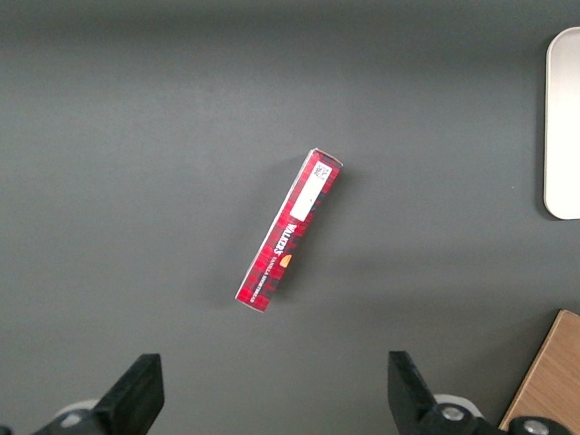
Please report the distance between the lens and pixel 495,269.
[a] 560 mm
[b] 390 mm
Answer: [a]
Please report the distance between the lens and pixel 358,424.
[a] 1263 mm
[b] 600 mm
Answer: [b]
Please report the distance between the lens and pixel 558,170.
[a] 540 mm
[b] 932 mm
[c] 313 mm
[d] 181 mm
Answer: [a]
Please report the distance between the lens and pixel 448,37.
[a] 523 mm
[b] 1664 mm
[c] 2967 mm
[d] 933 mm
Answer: [a]
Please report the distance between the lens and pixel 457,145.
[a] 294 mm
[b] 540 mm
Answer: [b]
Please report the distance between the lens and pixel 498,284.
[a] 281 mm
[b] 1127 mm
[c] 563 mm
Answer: [c]
